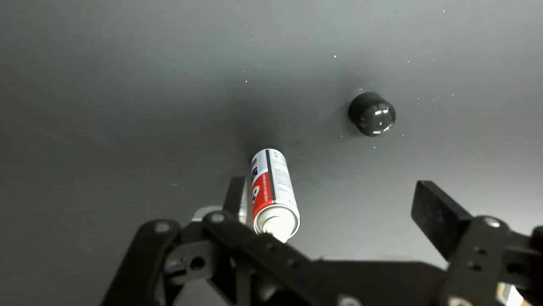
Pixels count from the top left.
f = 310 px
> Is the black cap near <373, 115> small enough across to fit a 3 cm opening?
no
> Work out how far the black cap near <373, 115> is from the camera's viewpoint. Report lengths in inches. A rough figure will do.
about 16 in
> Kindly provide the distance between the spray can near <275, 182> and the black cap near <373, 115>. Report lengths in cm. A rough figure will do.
about 15 cm
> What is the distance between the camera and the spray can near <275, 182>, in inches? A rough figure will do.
about 15 in
